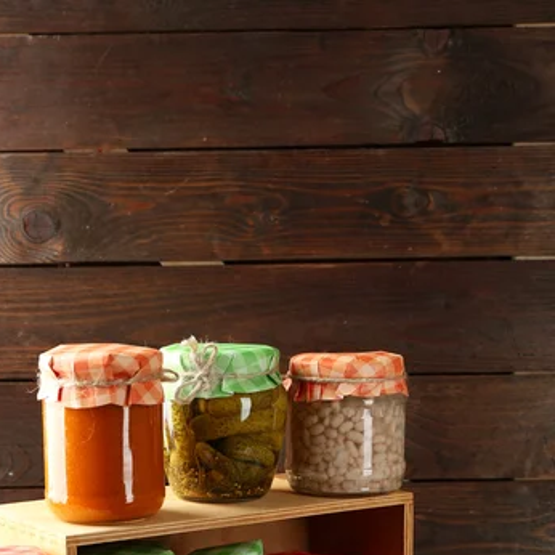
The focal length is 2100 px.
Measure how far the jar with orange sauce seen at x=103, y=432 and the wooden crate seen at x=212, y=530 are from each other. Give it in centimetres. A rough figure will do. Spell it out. twenty-three centimetres
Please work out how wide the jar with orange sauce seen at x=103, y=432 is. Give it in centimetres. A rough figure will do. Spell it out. nine centimetres
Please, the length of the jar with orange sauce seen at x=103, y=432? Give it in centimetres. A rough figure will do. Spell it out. fourteen centimetres
